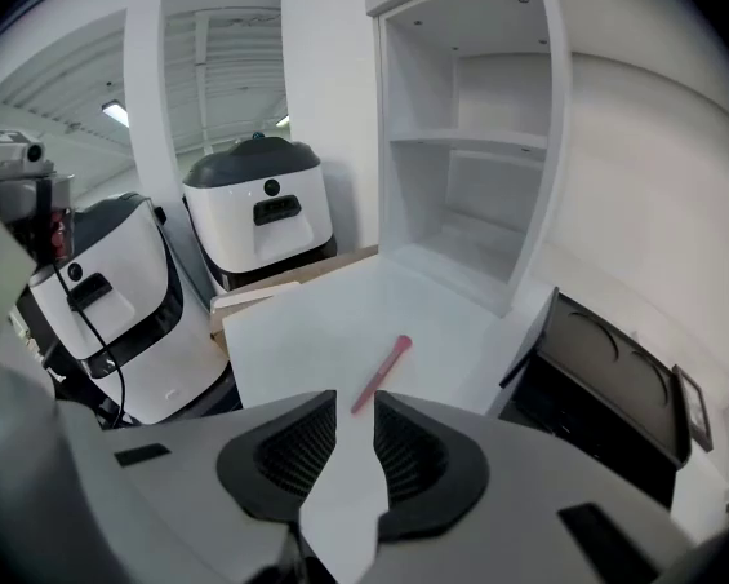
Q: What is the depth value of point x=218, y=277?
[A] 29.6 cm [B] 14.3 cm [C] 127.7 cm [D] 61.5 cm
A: D
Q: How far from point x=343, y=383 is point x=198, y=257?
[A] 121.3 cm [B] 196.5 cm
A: A
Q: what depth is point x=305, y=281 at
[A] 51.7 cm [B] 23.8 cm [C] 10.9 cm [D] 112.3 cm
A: A
